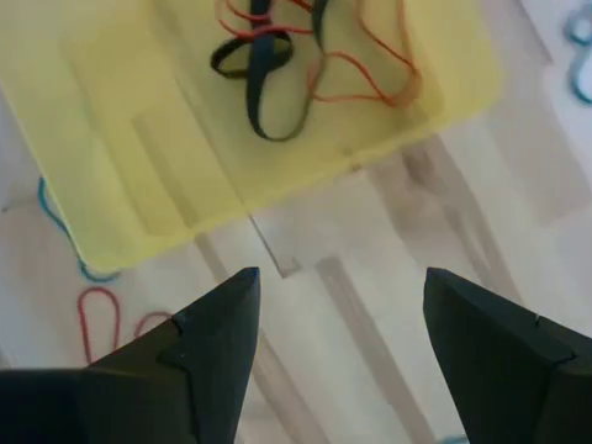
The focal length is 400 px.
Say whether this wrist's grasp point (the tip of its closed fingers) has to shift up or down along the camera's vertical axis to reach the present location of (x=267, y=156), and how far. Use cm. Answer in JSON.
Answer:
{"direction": "up", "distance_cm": 6.5}

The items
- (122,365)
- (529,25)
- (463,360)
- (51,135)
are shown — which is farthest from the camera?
(51,135)

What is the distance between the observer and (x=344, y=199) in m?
0.28

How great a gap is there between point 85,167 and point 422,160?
24.1 cm

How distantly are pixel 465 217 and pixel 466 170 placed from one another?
32 millimetres

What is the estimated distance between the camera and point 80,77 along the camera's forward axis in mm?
291

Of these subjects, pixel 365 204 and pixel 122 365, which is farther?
pixel 365 204

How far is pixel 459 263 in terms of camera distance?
0.28 m

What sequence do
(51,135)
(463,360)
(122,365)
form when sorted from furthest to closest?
(51,135) > (463,360) > (122,365)

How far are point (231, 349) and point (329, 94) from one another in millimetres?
229

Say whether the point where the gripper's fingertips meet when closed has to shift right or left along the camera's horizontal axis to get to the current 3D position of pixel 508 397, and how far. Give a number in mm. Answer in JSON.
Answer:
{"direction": "right", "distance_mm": 24}

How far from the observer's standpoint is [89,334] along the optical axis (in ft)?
1.01

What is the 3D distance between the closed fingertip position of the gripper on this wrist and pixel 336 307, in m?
0.19

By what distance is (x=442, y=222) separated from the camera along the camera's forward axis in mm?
276

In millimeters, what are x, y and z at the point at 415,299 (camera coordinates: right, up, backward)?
(85, -55, -283)

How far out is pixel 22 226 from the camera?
306 mm

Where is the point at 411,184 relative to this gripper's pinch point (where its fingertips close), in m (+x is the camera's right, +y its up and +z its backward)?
(0.065, 0.045, -0.167)

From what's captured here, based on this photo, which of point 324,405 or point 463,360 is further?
point 324,405

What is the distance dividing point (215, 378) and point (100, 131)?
27.2 centimetres

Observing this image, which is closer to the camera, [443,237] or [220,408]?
[220,408]

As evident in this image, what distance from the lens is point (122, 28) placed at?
0.28 metres

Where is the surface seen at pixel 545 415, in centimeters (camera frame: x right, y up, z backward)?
(4.0, -3.1, -6.2)

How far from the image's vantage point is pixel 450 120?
0.883 ft

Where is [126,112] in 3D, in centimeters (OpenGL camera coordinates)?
(-12.1, 7.8, -29.0)

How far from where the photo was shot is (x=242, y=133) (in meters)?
0.28

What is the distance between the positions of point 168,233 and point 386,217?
0.516 ft

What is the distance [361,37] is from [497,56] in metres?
0.09
